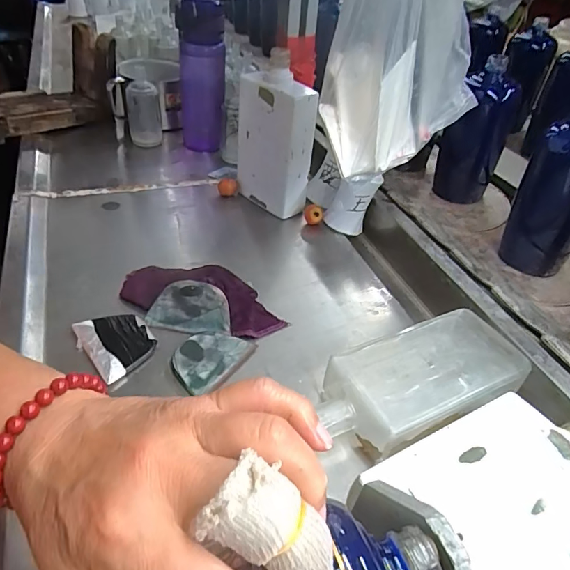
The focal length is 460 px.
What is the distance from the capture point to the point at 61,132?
31.59 inches

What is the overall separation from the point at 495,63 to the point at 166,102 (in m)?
0.53

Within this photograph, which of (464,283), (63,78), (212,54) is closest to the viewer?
(464,283)

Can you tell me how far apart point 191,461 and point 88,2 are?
1672 mm

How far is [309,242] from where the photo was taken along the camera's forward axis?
2.089 ft

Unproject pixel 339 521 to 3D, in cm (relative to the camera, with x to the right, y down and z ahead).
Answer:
(2.5, 10.8, 20.8)

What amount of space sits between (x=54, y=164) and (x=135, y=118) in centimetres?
15.4

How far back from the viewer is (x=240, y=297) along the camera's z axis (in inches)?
19.08

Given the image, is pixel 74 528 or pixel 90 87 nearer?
pixel 74 528

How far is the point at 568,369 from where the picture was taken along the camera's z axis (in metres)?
0.43

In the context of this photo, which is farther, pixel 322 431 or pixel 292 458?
pixel 322 431

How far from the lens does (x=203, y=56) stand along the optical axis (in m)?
0.72

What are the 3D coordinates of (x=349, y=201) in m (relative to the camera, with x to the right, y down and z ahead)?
(0.089, -0.114, 0.626)

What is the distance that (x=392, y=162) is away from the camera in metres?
0.49

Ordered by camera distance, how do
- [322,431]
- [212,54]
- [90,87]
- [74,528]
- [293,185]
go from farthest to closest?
[90,87], [212,54], [293,185], [322,431], [74,528]

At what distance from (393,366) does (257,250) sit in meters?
0.27

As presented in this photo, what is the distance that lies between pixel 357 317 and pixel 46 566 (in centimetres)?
39.2

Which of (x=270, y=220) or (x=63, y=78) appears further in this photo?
(x=63, y=78)

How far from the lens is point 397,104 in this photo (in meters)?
0.45

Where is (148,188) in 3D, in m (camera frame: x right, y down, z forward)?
(-0.204, -0.144, 0.680)

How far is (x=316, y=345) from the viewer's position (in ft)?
1.54

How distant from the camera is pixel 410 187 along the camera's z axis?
25.49 inches

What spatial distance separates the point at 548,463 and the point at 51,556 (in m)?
0.33
